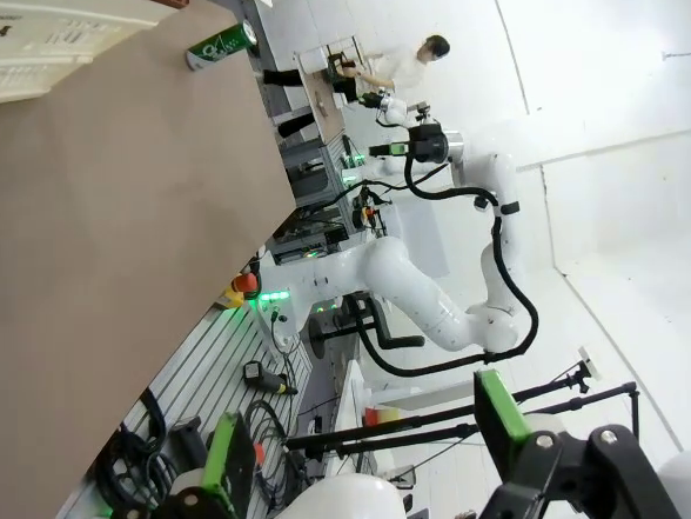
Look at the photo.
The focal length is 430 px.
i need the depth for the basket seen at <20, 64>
25.1 cm
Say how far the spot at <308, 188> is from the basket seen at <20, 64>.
271.8 cm
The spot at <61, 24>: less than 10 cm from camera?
No
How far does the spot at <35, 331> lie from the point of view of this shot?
31.0 cm
